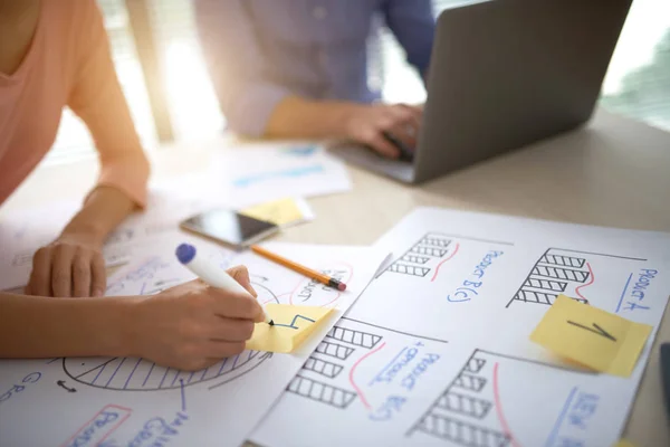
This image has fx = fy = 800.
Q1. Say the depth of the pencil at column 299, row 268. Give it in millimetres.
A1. Approx. 720 millimetres.

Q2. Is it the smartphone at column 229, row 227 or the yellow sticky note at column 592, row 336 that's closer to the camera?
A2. The yellow sticky note.

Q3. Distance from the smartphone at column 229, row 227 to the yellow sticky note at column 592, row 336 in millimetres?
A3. Approx. 378 millimetres.

